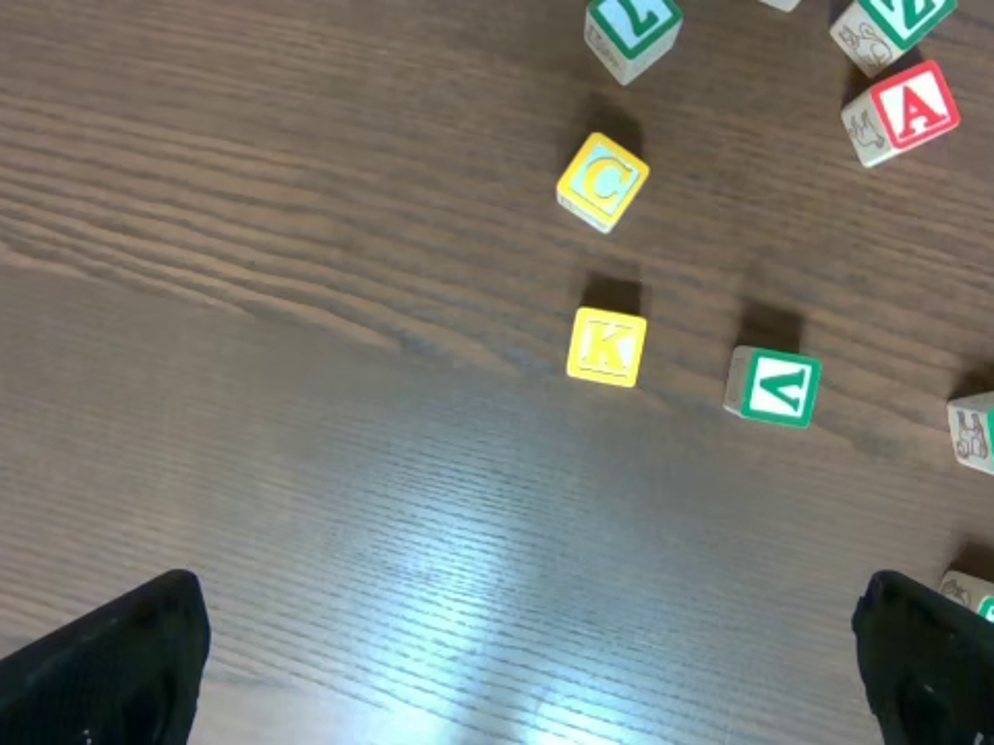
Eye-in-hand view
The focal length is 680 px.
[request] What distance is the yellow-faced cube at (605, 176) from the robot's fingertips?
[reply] 8.8 inches
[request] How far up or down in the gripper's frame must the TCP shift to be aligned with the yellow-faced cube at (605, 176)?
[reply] up by 0.9 inches
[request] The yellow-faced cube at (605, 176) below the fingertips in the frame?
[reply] no
